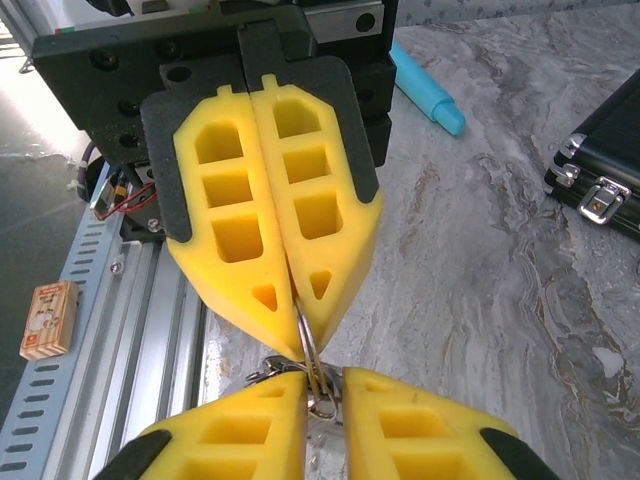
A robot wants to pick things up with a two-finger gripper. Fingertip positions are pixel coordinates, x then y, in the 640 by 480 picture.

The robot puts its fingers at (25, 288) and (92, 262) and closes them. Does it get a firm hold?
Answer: No

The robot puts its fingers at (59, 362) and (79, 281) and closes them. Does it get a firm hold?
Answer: Yes

